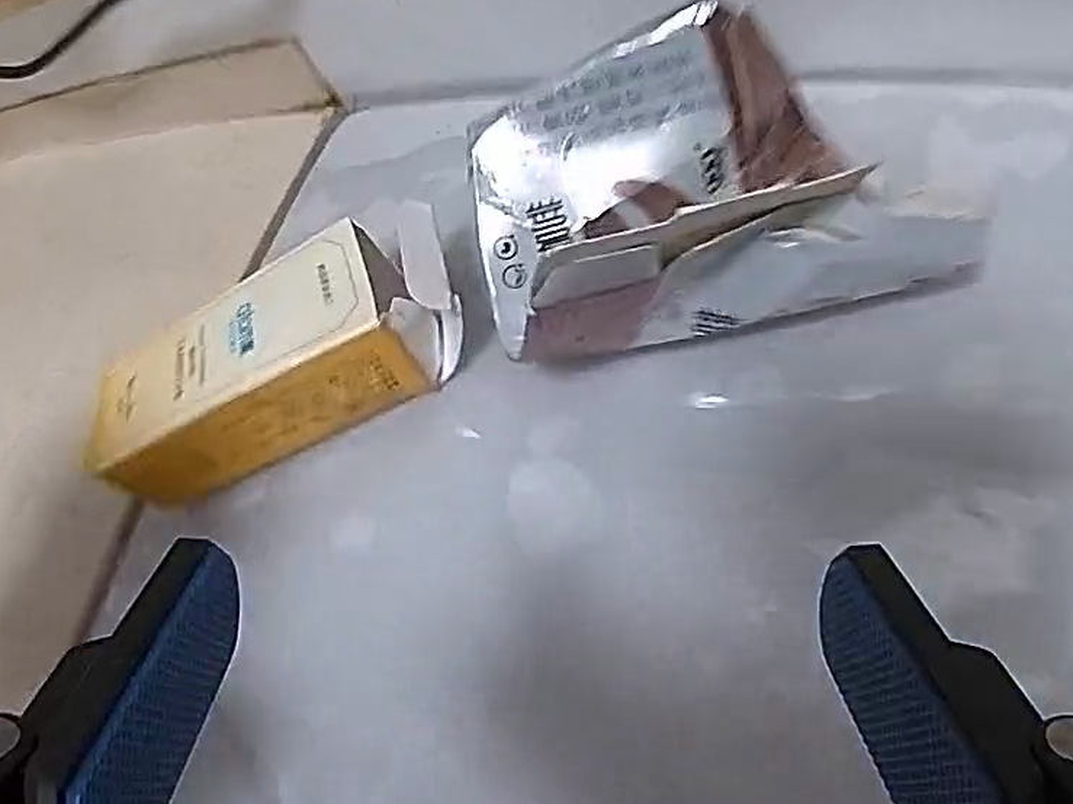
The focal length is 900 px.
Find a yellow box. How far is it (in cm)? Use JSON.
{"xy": [321, 338], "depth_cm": 25.5}
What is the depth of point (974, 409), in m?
0.21
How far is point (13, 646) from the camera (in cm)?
30.0
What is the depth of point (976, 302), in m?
0.22
